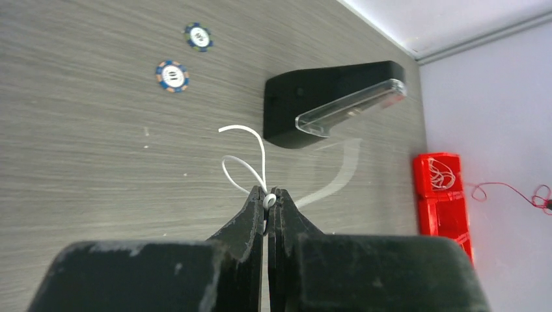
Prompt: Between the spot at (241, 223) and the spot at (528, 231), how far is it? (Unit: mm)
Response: 960

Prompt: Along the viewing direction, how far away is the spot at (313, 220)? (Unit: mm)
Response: 491

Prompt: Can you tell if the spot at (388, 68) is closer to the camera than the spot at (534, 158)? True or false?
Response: True

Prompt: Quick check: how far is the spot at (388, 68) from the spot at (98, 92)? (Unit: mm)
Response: 320

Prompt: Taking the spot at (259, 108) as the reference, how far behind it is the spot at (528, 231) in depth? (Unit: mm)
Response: 302

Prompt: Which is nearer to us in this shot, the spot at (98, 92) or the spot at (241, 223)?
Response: spot at (241, 223)

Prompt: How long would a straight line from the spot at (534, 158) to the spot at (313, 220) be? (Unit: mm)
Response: 682

